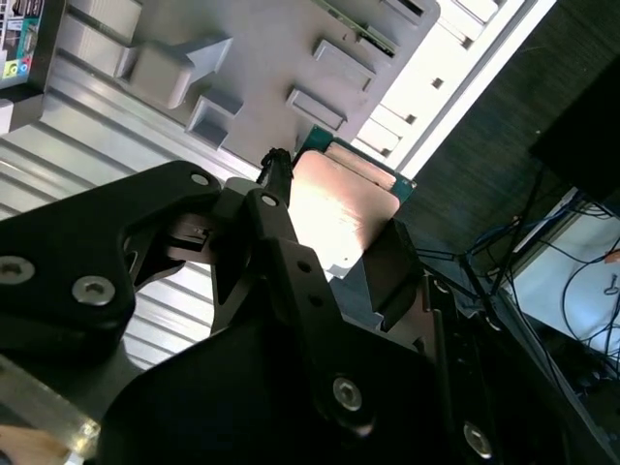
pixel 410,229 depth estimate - 1.39 m
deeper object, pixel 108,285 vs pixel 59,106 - pixel 59,106
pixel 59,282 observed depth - 0.06 m
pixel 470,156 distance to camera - 1.24 m
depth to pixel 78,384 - 0.06 m
